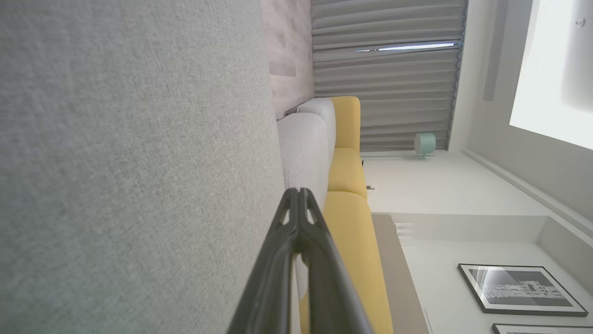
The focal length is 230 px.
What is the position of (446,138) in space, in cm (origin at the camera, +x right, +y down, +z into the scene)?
(228.0, -59.1, 338.6)

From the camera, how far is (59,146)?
0.299ft

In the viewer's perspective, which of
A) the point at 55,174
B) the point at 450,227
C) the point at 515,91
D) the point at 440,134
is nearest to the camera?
the point at 55,174

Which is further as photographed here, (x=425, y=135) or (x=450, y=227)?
(x=425, y=135)

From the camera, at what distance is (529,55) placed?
2.171 m

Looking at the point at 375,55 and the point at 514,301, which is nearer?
the point at 514,301

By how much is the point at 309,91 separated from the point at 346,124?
702mm

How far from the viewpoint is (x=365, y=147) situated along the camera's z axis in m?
3.656

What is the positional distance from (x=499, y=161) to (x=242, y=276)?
3471 mm

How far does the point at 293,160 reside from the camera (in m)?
0.691

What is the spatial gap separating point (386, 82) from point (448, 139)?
50.37 inches

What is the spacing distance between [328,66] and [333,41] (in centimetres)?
32.5

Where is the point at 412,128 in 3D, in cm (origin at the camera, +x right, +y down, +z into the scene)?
(176.4, -73.3, 341.7)

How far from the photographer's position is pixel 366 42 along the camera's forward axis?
3.117 metres

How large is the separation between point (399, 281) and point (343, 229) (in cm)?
44.6

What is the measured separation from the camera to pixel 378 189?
2382 mm

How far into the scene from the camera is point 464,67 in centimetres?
294.5

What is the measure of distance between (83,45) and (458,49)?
3.993 m

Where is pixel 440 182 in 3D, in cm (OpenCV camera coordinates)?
(157.2, 5.6, 243.8)

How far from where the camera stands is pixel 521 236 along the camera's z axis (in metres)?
1.822

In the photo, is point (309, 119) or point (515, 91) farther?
point (515, 91)

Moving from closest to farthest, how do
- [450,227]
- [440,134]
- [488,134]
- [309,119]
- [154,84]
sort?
[154,84] < [309,119] < [450,227] < [488,134] < [440,134]

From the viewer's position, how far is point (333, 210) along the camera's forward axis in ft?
4.908
